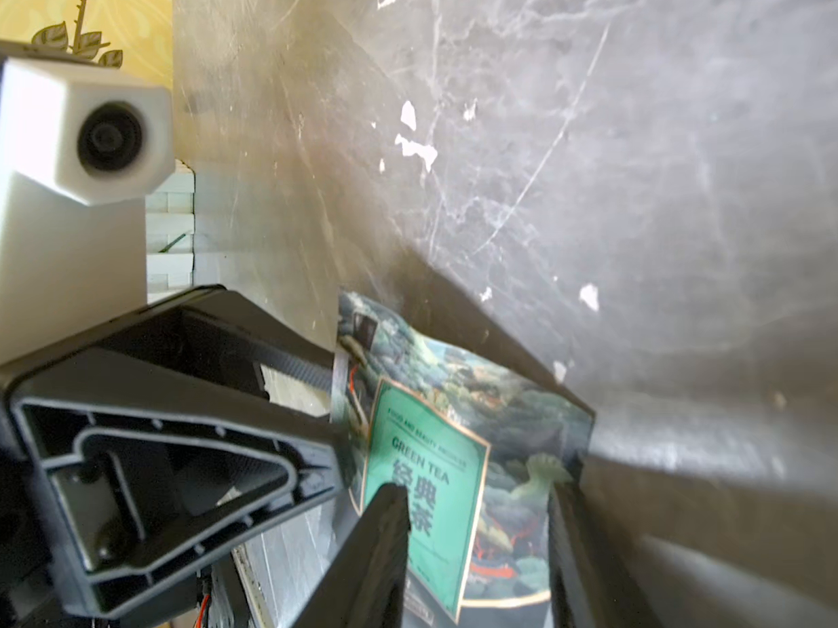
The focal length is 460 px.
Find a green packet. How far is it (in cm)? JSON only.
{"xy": [459, 429], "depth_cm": 10.8}
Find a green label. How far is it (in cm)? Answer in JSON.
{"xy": [427, 455], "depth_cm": 11.4}
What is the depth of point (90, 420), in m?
0.12
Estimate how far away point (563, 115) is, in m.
0.10
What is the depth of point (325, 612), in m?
0.06
